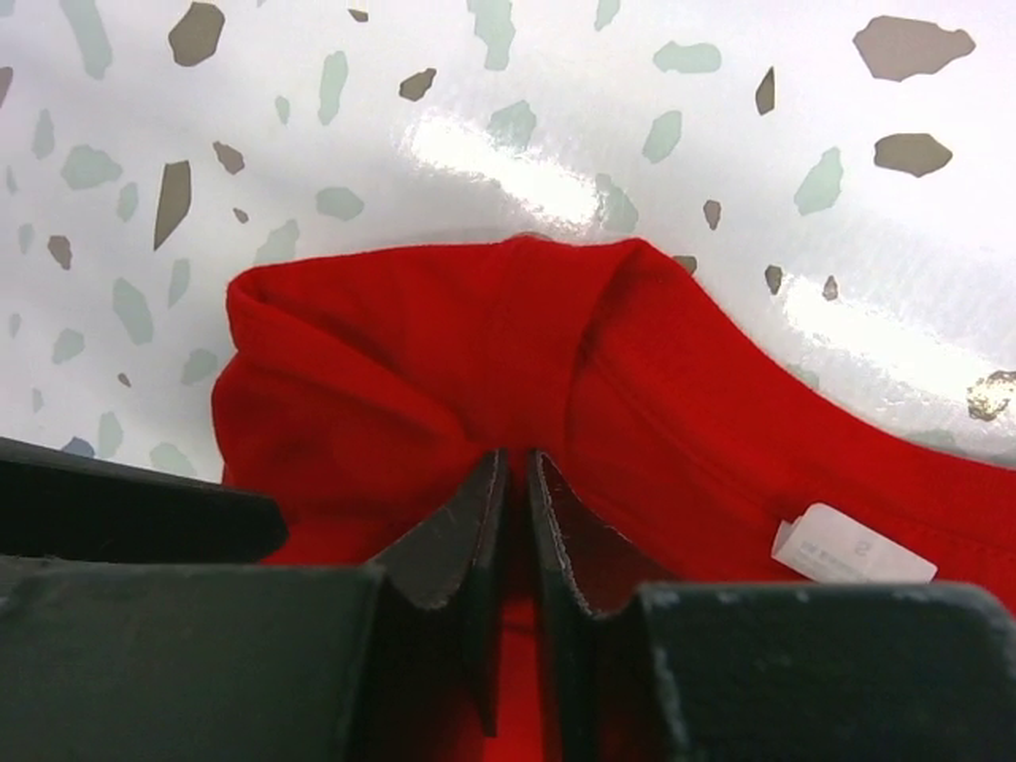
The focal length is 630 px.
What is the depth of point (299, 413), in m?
0.151
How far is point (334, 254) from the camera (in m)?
0.164
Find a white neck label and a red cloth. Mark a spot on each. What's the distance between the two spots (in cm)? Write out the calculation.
White neck label: pixel (831, 548), depth ≈ 12.5 cm
Red cloth: pixel (389, 365), depth ≈ 15.4 cm
Gap across the image ≈ 10.2 cm
Depth gap = 15.4 - 12.5 = 2.9 cm
Straight-line distance = sqrt(gap across the image^2 + depth gap^2) = sqrt(10.2^2 + 2.9^2) = 10.6 cm
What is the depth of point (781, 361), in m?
0.138
